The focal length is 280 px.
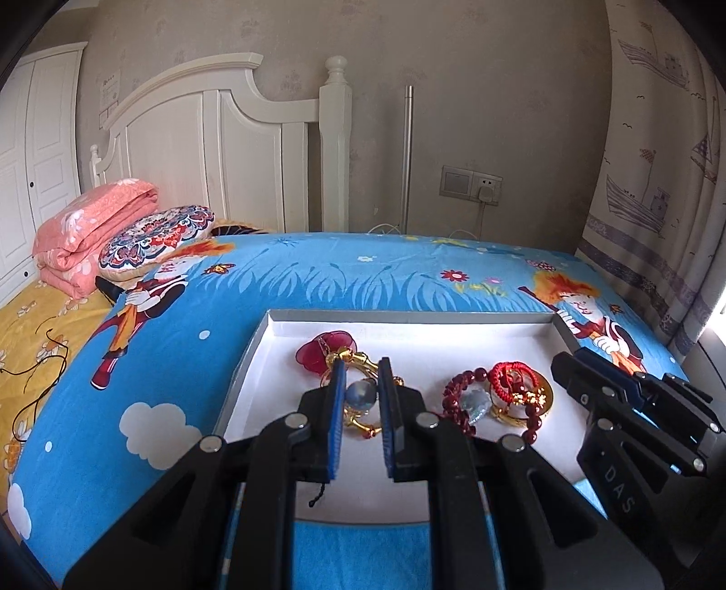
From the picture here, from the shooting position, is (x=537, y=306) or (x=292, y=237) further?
(x=292, y=237)

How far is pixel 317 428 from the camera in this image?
7.5 cm

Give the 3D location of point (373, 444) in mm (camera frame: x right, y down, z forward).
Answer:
(8, 98, 170)

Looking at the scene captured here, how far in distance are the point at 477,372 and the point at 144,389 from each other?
0.292m

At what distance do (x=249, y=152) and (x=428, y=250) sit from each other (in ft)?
2.224

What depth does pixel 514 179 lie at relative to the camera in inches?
26.19

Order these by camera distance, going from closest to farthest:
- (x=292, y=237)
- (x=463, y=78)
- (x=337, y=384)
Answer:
(x=337, y=384)
(x=292, y=237)
(x=463, y=78)

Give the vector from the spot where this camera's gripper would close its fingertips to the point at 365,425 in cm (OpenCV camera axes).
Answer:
(0.3, 4.8, 4.1)

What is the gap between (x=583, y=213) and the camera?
0.641 m

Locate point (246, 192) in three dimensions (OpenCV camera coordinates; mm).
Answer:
(-384, -353, 825)

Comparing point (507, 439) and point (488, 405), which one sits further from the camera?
point (488, 405)

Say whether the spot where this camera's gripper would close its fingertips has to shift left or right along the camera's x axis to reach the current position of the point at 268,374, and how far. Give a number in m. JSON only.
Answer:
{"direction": "left", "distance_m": 0.076}

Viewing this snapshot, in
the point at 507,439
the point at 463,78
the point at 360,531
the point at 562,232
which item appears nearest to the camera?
the point at 507,439

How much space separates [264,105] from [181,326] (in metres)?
0.733

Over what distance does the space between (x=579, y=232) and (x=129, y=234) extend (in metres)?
1.331

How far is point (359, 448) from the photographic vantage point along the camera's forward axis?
167 mm

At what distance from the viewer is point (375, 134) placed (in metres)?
0.694

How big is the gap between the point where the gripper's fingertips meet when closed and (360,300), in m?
0.190

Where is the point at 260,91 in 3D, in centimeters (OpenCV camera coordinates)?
(-32.4, -66.1, 67.0)

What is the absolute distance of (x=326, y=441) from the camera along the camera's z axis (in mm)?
70

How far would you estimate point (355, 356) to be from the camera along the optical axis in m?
0.206

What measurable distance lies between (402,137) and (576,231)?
0.614 m

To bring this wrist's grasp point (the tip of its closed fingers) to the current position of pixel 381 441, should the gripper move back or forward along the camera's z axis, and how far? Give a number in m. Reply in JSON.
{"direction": "forward", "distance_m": 0.042}

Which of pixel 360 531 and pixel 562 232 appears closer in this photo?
pixel 360 531

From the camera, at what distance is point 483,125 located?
23.94 inches

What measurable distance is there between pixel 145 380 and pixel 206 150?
0.891 metres

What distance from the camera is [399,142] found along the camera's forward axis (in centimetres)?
69.3
